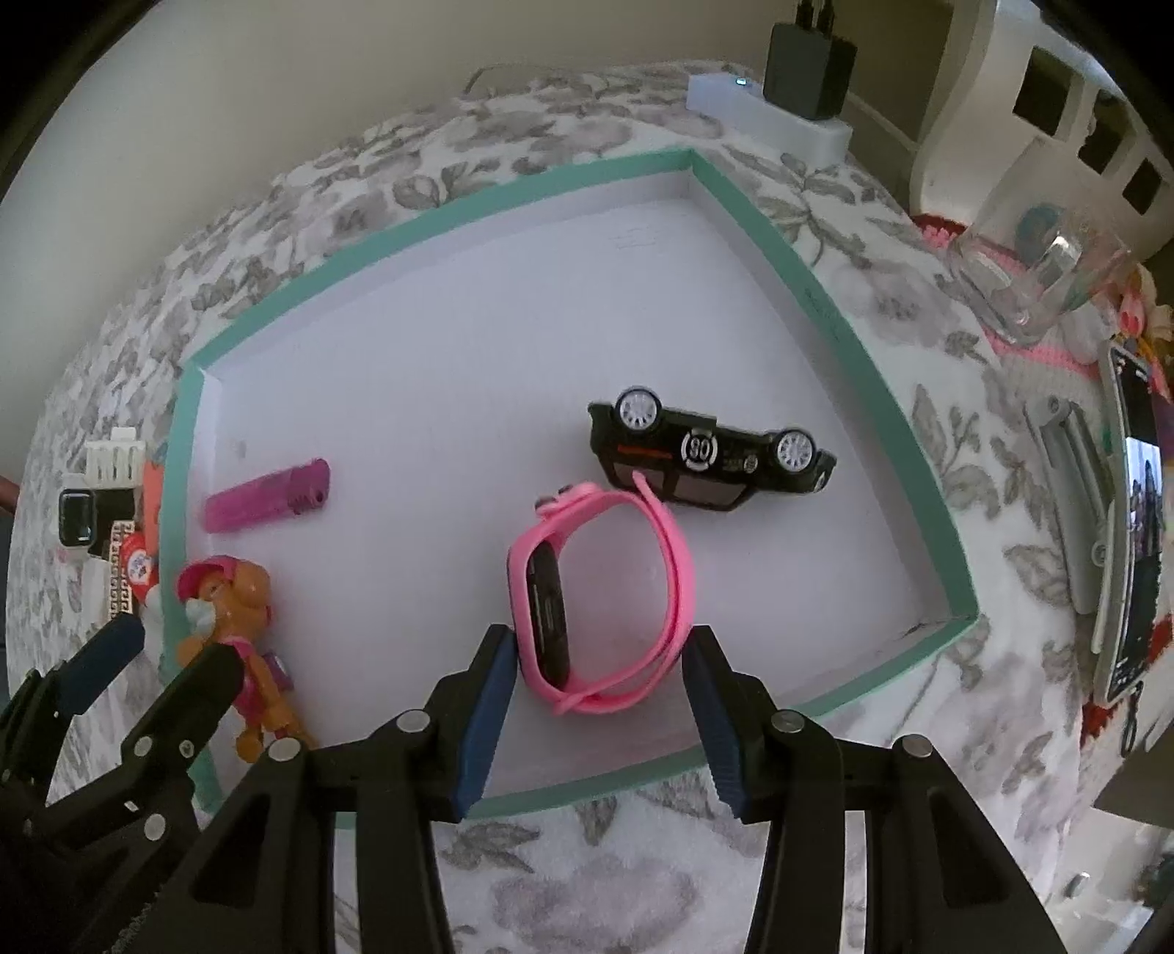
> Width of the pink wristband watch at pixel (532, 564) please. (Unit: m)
0.048 meters
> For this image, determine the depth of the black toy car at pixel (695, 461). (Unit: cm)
11.9 centimeters
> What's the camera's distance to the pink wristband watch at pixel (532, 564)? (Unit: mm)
122 millimeters
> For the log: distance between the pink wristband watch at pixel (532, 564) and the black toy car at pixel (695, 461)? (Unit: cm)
5.2 centimeters
